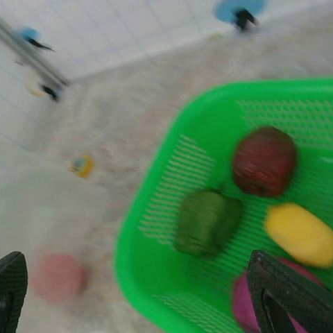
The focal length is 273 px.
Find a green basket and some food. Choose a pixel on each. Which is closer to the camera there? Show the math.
Green basket: pixel (145, 229), depth ≈ 31.7 cm
Food: pixel (263, 161), depth ≈ 27.5 cm
Depths: 27.5 < 31.7
Closer to the camera: food
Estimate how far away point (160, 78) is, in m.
0.564
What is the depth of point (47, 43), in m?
0.743
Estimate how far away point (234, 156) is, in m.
0.299
